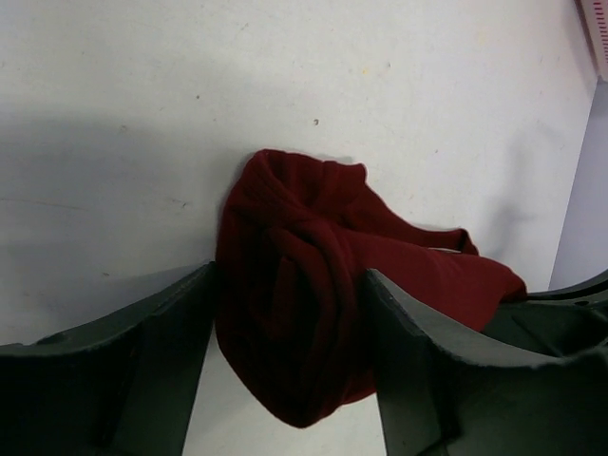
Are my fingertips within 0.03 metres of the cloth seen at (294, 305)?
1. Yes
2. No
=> 1
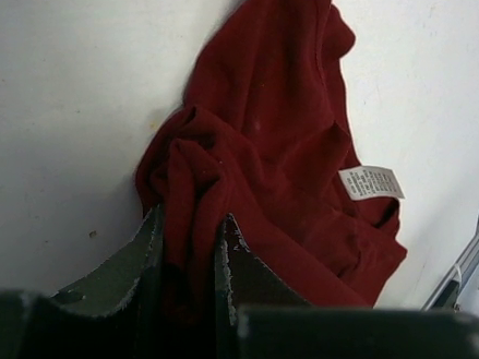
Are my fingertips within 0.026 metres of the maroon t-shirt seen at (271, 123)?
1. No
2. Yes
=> 1
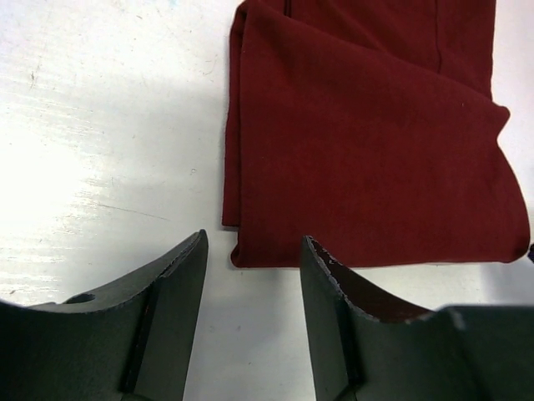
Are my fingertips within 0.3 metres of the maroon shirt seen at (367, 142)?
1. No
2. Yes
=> 2
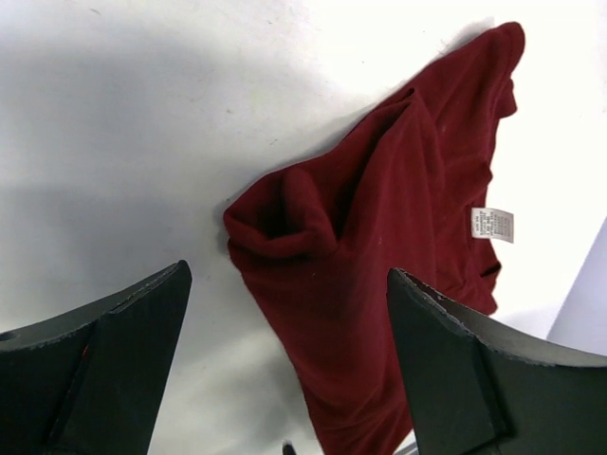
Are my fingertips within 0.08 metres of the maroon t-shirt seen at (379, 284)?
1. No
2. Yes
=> 2
